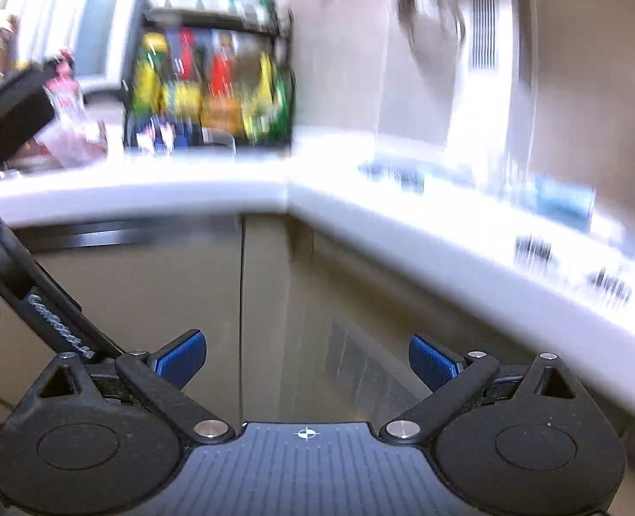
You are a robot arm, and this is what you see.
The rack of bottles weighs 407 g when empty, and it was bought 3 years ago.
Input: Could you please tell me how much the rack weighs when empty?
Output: The rack weighs 407 g when empty.
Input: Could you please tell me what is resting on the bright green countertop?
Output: The countertop is actually white, and it holds a rack of bottles along with some other items.
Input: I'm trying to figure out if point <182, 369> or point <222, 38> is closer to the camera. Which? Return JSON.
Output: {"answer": "point <182, 369>"}
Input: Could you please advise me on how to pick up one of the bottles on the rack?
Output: Grip it gently around the body, keep it upright, and lift it clear of the rack before moving it away.
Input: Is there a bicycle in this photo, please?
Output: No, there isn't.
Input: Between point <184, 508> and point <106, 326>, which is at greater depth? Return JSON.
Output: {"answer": "point <106, 326>"}
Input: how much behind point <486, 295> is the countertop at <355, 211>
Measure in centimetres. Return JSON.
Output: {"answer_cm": 11}
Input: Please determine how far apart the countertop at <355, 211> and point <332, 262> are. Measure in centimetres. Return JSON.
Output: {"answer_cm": 9}
